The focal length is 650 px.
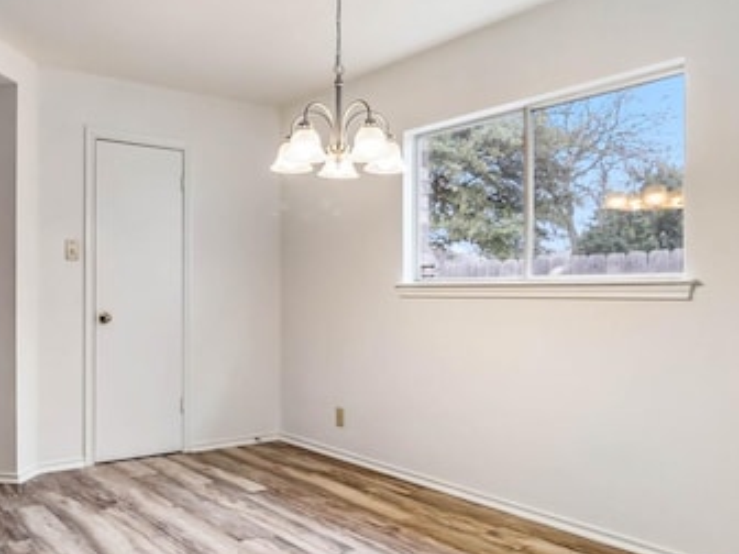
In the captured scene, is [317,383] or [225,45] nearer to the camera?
[225,45]

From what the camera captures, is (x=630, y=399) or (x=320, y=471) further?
(x=320, y=471)

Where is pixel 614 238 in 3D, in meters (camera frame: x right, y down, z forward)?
(1.07, -0.16, 3.24)

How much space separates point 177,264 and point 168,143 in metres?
0.82

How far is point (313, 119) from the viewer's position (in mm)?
4665

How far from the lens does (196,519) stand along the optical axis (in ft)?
9.96

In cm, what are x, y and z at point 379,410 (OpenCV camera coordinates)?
(4, 84, 411)

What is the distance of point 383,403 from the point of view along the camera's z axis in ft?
13.4

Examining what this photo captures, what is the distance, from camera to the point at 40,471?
3608 millimetres

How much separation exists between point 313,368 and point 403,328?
0.90m

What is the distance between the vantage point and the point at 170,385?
13.9 ft

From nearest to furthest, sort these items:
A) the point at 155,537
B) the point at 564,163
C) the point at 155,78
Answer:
the point at 155,537
the point at 564,163
the point at 155,78

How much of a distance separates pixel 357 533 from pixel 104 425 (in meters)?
1.89

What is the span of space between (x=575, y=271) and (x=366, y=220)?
1358mm

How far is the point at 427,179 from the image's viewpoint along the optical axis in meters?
4.08

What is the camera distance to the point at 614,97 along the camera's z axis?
3286mm

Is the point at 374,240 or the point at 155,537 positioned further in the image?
the point at 374,240

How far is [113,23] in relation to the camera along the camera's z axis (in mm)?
3220

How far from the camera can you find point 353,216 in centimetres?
432

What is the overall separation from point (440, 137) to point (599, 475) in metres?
2.02

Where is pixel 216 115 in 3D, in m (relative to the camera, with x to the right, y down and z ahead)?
(-1.11, -1.15, 4.56)

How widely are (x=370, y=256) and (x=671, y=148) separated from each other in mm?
1712

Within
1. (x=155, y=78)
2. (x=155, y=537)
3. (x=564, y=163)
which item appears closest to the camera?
(x=155, y=537)
